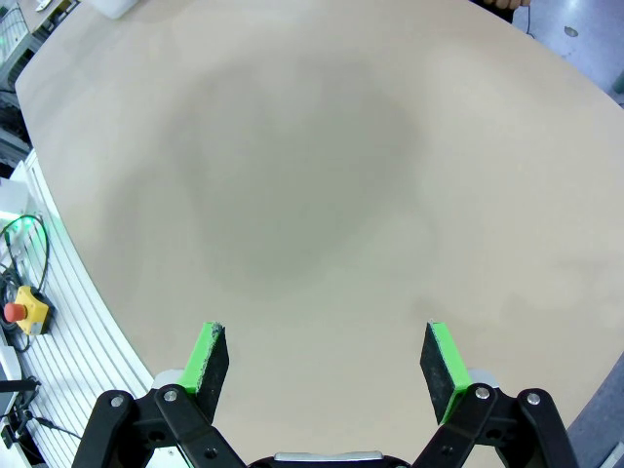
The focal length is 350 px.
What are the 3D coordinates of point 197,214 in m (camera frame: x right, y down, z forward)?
(-0.128, -0.032, 0.372)

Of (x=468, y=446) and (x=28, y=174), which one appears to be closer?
(x=468, y=446)

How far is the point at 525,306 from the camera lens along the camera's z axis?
28.0cm

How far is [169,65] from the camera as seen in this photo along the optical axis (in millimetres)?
437

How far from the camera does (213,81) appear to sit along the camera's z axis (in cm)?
40.8

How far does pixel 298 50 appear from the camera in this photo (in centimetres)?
38.8

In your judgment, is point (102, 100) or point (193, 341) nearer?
point (193, 341)

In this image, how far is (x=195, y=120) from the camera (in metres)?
0.401

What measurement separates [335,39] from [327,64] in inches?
1.67

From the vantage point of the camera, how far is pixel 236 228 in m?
0.357

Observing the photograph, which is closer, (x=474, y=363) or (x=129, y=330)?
(x=474, y=363)

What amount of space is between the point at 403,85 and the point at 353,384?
30.7 centimetres

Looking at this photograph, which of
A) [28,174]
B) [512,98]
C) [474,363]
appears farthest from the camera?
[28,174]

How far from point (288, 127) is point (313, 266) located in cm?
15.4

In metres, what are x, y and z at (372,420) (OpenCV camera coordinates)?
(0.052, 0.161, 0.290)

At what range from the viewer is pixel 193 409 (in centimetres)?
8.1

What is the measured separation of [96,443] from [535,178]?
1.232 ft

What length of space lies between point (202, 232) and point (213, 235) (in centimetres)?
1.4

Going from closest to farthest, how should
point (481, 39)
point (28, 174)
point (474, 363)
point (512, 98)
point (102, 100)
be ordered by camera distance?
point (474, 363), point (512, 98), point (481, 39), point (102, 100), point (28, 174)

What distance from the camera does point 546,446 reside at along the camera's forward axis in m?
0.064

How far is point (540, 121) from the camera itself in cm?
30.7

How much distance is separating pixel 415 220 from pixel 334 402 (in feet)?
0.600

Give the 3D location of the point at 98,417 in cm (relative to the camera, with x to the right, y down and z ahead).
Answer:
(-5.8, 4.7, 7.4)
